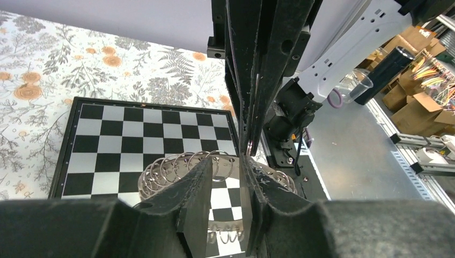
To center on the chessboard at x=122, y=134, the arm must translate left.
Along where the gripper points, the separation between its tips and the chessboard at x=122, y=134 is 0.18 meters.
